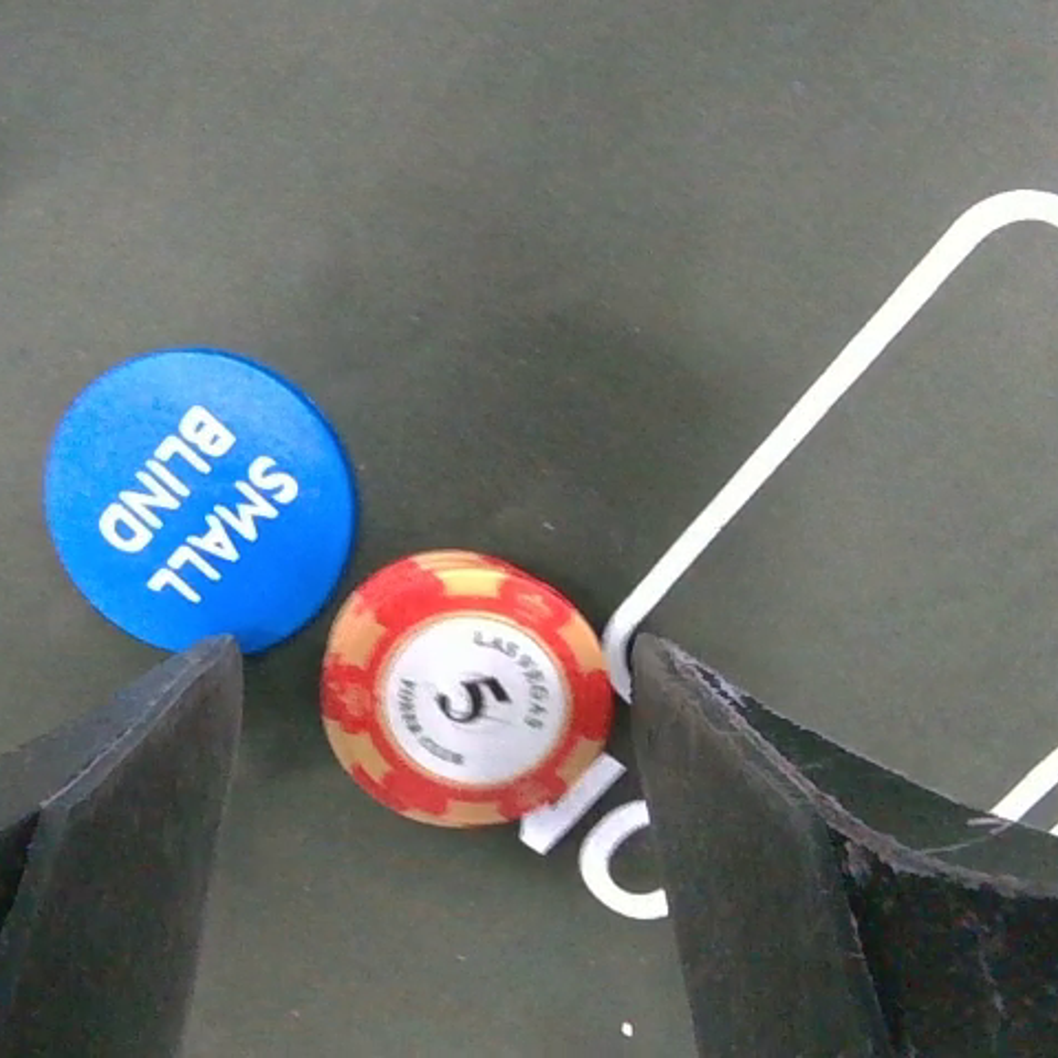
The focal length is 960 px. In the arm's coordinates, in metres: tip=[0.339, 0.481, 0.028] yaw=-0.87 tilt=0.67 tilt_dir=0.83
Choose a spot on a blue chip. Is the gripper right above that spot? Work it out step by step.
Blue chip: pixel (201, 474)
Going straight down, the gripper lands at: (430, 711)
Gap right in the image ≈ -0.036 m
Gap up in the image ≈ 0.037 m
Image right, in the arm's axes = (cos(yaw), sin(yaw)) = (cos(-0.87), sin(-0.87)) = (0.645, -0.764)
Image up, in the arm's axes = (-sin(yaw), cos(yaw)) = (0.764, 0.645)
Move = gap right · image right + gap up · image up = -0.036 · (0.645, -0.764) + 0.037 · (0.764, 0.645) = (0.005, 0.051) m
New position = tip + move = (0.339, 0.481) + (0.005, 0.051) = (0.344, 0.532) m
Distance to move = √(0.005² + 0.051²) = 0.051 m
Lined up (within 0.02 m)? 0.051 ≥ 0.02, so no
